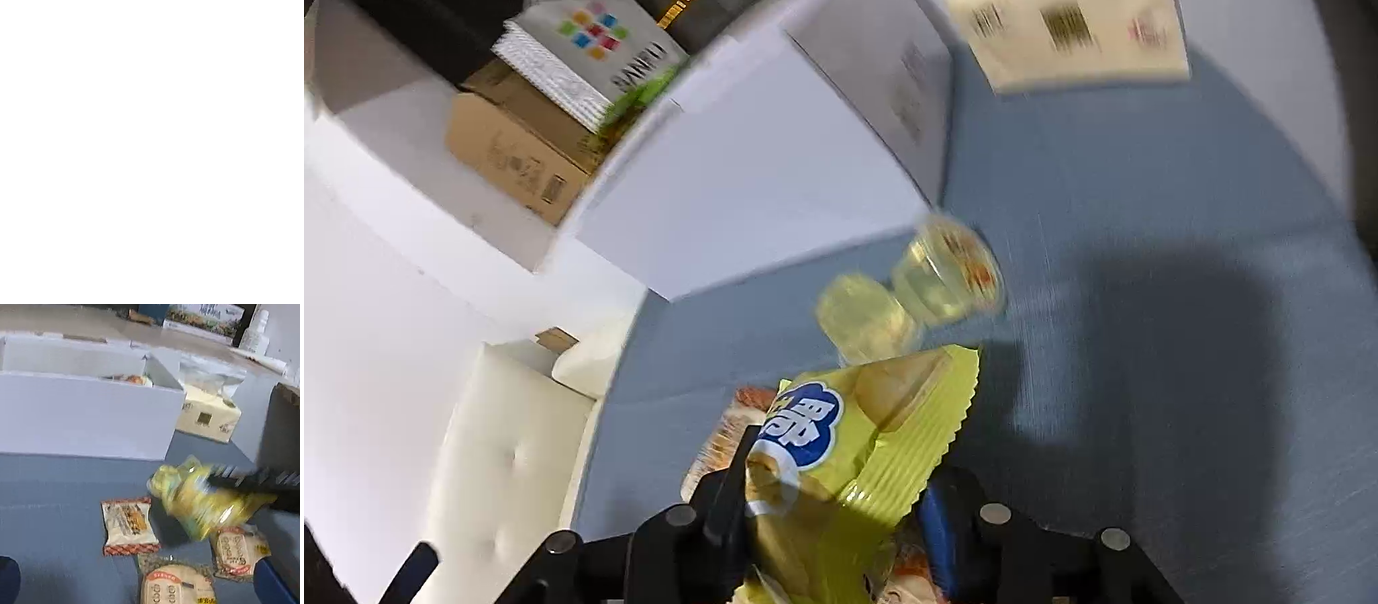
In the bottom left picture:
Depth comparison between the rectangular orange-edged biscuit packet seen at (130, 526) and the cream tissue box seen at (209, 418): which is farther?
Answer: The cream tissue box.
Judging from the image, how far is the open white cardboard box seen at (74, 415) from the rectangular orange-edged biscuit packet seen at (130, 526)? In meters, please.
Answer: Roughly 0.158 m.
How wide do my fingers need to spread to hold the rectangular orange-edged biscuit packet seen at (130, 526)? In meters, please.
Answer: Roughly 0.049 m.
